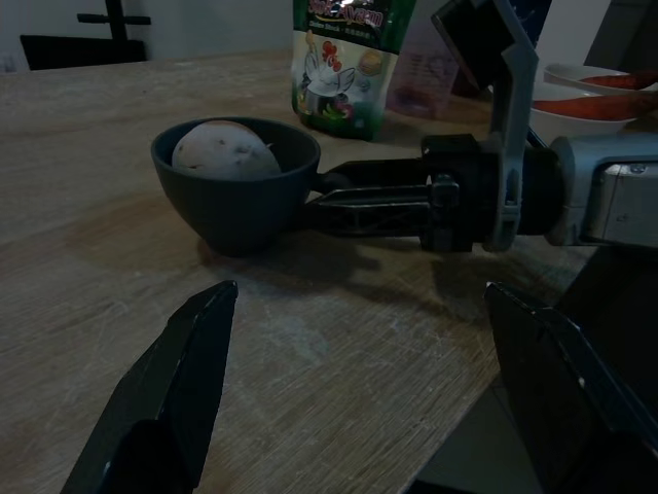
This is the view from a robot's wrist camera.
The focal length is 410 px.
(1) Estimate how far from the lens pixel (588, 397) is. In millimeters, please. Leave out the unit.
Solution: 65
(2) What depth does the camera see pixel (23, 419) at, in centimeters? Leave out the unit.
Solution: 16.2
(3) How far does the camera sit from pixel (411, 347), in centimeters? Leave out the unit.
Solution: 21.3
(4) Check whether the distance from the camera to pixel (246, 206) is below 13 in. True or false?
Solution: True.
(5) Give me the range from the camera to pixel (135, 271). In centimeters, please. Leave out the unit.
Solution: 24.1
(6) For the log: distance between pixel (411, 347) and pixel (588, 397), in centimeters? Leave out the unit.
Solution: 15.0
